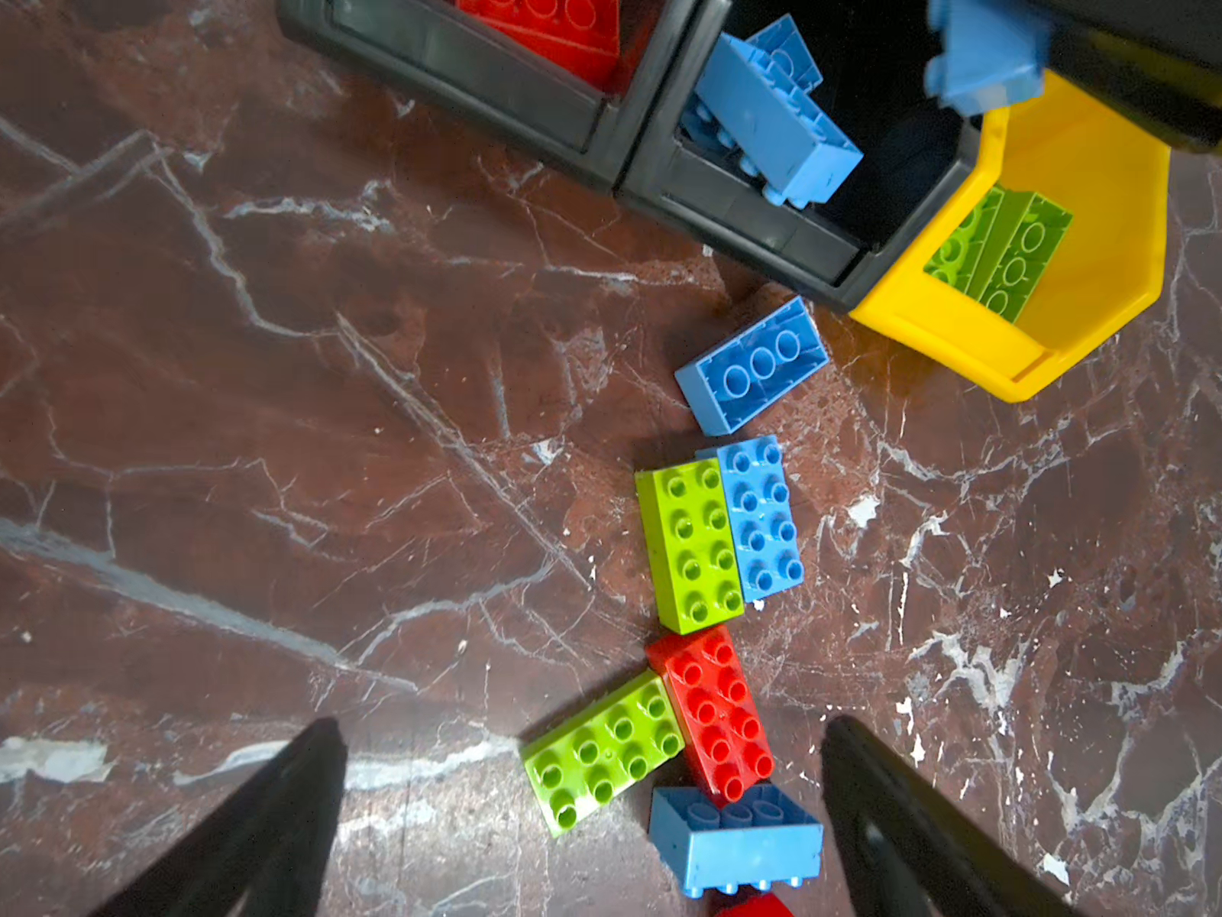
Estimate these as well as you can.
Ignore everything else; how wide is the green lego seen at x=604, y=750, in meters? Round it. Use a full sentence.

The green lego seen at x=604, y=750 is approximately 0.03 m in width.

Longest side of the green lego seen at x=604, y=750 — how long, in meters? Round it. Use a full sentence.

The physical length of the green lego seen at x=604, y=750 comes to roughly 0.06 m.

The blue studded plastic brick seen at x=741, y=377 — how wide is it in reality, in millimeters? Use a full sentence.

For the blue studded plastic brick seen at x=741, y=377, the width is 33 mm.

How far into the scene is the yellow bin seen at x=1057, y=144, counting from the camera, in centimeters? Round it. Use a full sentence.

The distance from the camera to the yellow bin seen at x=1057, y=144 is 27 cm.

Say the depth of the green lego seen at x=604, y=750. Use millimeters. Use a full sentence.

The z-distance from the camera to the green lego seen at x=604, y=750 is 206 mm.

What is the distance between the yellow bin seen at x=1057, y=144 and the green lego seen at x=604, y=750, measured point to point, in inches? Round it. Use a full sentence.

The 3D distance between the yellow bin seen at x=1057, y=144 and the green lego seen at x=604, y=750 comes to 14 in.

